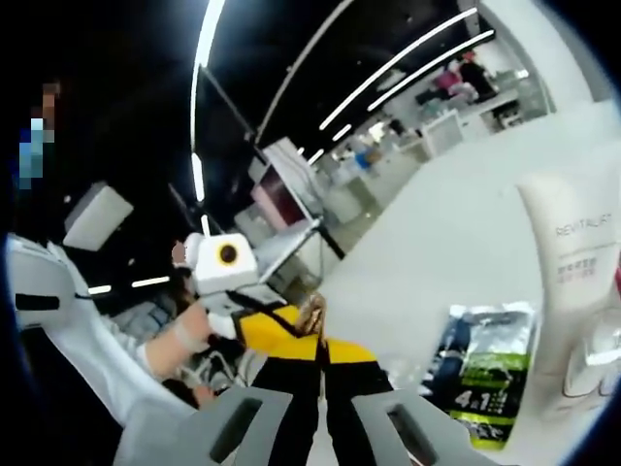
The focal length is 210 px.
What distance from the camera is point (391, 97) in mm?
3172

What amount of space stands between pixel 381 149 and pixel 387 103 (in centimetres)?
150.5

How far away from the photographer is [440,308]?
24.0cm

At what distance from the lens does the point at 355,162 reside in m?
3.096

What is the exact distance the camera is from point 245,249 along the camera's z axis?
0.232 meters

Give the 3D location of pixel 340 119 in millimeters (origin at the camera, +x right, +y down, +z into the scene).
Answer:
(378, -2663, 3924)

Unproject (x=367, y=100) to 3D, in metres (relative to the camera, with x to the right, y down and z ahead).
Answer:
(0.916, -2.917, 3.452)

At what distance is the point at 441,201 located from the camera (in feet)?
1.614

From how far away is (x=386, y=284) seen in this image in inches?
14.79

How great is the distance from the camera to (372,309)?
34.5cm

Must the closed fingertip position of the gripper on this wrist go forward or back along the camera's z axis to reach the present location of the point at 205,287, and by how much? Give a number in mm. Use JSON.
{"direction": "forward", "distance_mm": 68}

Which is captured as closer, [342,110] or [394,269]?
[394,269]

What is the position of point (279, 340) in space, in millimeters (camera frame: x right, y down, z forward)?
(-29, 67, 127)

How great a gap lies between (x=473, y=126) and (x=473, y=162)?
167.4 centimetres

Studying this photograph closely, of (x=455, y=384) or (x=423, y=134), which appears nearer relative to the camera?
(x=455, y=384)

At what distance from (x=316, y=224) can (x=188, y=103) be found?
2496mm

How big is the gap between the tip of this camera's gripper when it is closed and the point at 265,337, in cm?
5.3

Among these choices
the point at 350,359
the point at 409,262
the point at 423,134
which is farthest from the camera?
the point at 423,134

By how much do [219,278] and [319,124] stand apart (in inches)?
186.65

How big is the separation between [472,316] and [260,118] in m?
4.365

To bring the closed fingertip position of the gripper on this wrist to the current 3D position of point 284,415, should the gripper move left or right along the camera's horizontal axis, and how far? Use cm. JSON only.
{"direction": "left", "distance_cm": 2.2}

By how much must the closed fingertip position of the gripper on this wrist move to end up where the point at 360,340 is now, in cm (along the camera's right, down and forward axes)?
(4.8, 9.9, 16.7)

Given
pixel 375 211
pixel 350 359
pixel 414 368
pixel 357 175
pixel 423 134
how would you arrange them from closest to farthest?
pixel 350 359
pixel 414 368
pixel 423 134
pixel 357 175
pixel 375 211

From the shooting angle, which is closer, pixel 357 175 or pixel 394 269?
pixel 394 269

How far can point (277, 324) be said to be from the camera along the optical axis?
13.9 cm

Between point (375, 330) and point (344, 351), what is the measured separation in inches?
9.23

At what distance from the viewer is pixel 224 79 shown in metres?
1.936
